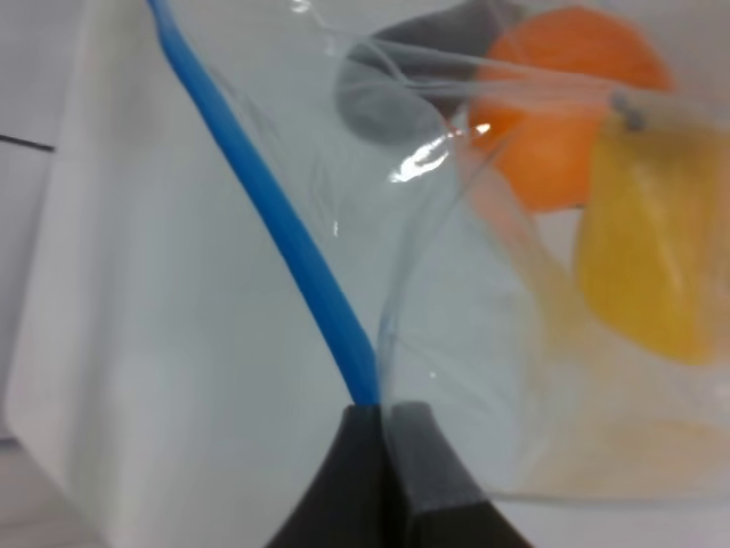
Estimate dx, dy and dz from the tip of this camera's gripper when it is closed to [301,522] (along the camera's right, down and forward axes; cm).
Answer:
(-1.0, -0.1, -3.8)

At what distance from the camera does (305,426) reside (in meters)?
0.469

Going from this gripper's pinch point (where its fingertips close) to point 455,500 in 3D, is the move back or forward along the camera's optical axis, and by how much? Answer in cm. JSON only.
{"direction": "back", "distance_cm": 3.4}

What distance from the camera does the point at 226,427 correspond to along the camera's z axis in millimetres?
532

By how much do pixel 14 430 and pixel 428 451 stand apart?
0.865 m

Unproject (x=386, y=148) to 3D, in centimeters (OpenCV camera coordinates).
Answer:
(1.2, -8.1, 44.4)

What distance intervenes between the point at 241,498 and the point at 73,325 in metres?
0.342

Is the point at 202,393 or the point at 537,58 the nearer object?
the point at 537,58

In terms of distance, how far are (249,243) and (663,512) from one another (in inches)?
13.58

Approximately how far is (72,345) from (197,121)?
0.297 meters

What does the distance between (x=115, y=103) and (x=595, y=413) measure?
596 mm

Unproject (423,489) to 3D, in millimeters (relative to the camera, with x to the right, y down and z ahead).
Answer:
(7, 27, 89)

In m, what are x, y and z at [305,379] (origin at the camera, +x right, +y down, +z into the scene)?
(-0.043, 0.071, 0.474)

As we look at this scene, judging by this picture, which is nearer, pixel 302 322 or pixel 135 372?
pixel 302 322

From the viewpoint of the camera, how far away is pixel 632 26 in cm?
33.2

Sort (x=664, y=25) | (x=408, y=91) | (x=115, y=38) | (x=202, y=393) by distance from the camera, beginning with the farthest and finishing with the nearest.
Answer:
(x=115, y=38)
(x=202, y=393)
(x=408, y=91)
(x=664, y=25)

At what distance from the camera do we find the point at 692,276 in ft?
0.986

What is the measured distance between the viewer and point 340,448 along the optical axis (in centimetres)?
9.9

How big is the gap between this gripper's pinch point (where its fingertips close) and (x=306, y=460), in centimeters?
35.9

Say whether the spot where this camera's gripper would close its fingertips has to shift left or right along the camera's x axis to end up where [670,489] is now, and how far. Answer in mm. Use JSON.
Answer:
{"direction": "right", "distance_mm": 128}

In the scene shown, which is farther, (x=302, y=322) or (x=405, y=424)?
(x=302, y=322)

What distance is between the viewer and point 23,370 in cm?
83.2

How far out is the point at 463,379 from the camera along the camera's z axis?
38.3 centimetres

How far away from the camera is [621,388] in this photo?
0.326m

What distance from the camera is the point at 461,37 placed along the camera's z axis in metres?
0.409

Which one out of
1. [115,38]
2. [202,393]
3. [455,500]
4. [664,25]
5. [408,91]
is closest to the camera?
[455,500]

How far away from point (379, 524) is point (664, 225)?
0.835ft
